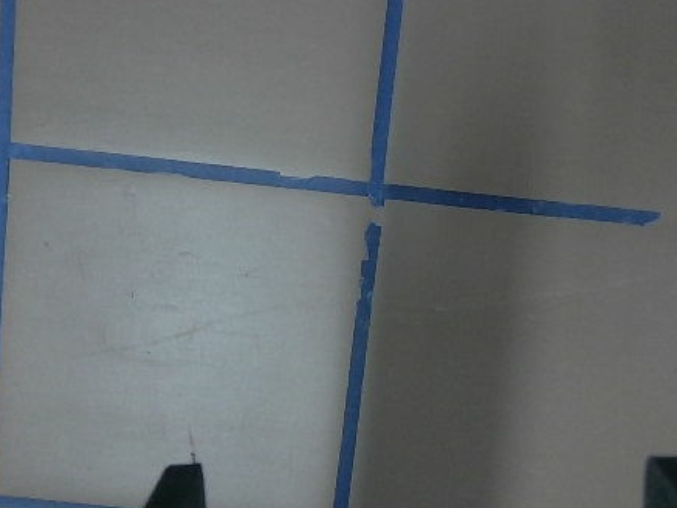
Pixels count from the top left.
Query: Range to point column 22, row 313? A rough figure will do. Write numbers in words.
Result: four hundred eighty-five millimetres
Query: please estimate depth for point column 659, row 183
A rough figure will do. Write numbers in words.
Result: four hundred sixty-one millimetres
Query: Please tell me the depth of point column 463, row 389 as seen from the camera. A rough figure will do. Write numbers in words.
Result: four hundred eighty-nine millimetres
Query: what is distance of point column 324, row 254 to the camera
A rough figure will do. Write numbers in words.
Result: four hundred seventy-four millimetres
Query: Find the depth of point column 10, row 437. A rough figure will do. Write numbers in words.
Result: five hundred one millimetres
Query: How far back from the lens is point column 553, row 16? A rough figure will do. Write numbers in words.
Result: four hundred forty-three millimetres
